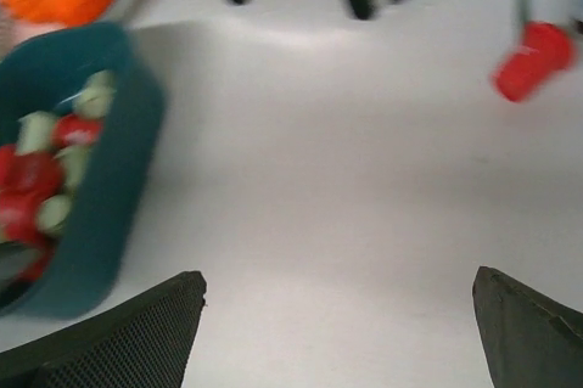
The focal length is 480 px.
Q1. What's the horizontal offset of the red capsule seen at [532, 58] from the tool tip in this view?
A1. right: 12.1 cm

Q2. How far must the jaws travel forward to reach the level of the red capsule seen at [532, 58]?
A2. 17.6 cm

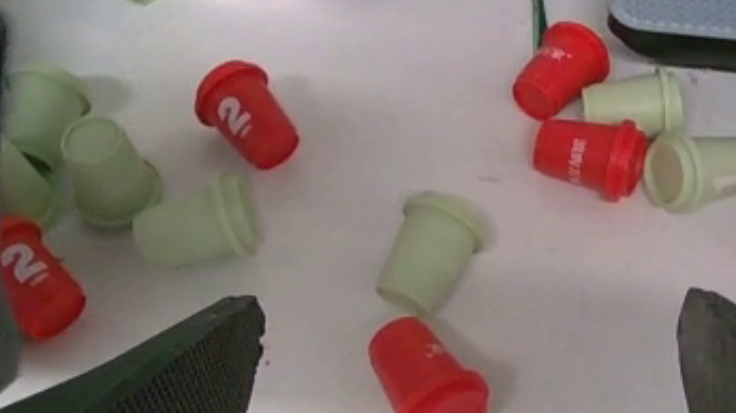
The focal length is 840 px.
Q3. What's the horizontal offset of the red capsule seen at [426, 384] from the tool tip in this view?
A3. left: 0.9 cm

Q4. How far must the jaws travel forward to reach the level of the red capsule seen at [426, 384]?
A4. 5.8 cm

